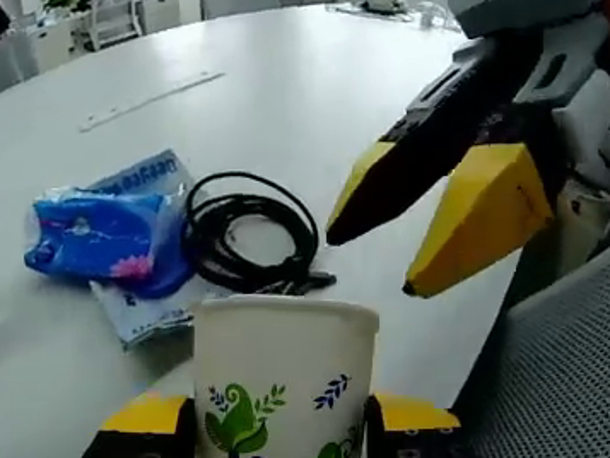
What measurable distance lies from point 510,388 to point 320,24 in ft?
3.828

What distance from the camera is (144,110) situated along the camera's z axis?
0.502 metres

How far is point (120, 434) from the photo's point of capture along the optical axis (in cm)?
7.4

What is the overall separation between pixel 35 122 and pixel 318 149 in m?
0.516

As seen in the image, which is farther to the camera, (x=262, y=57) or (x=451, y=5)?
(x=262, y=57)

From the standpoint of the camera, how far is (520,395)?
0.181 metres

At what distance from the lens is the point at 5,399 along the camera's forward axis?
0.166 meters

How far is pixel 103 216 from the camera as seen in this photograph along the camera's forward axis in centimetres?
26.0

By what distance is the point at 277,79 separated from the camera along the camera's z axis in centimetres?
60.1

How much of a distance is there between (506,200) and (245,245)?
0.230 m

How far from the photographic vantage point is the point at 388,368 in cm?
21.6

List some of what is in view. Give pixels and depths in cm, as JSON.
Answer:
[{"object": "desk", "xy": [31, 399], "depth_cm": 17.1}, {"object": "paper cup", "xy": [282, 416], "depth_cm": 8.5}]

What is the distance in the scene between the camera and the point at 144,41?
0.904 meters

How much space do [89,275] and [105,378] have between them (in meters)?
0.081

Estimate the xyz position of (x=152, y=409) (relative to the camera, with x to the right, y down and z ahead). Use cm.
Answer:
(-4.4, 5.3, 8.9)

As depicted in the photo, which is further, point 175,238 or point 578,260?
point 578,260

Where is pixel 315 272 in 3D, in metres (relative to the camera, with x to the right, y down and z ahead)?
(0.008, 0.032, 0.266)

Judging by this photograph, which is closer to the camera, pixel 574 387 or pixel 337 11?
pixel 574 387
